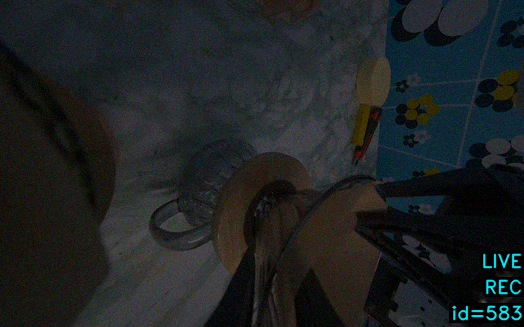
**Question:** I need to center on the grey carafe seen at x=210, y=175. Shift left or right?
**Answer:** Left.

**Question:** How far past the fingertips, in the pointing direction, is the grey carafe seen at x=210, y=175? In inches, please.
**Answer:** 3 inches.

